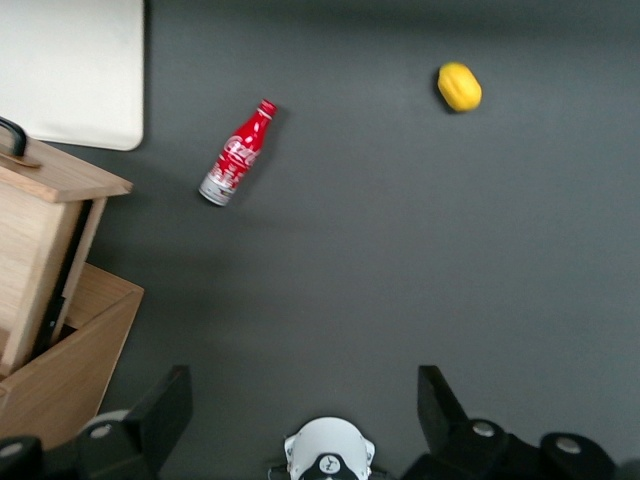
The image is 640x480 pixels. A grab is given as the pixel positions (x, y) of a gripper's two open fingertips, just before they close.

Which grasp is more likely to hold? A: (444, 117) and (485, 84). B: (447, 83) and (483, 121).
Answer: A

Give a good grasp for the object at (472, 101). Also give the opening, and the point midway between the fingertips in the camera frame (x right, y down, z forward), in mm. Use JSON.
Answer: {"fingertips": [[443, 63], [470, 112]], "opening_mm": 90, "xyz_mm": [216, -248, 622]}

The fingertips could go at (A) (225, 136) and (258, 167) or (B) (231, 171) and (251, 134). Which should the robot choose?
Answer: A

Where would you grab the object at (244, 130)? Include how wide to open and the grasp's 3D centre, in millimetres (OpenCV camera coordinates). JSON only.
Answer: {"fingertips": [[223, 140], [259, 165]], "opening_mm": 72, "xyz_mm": [-141, -149, 654]}

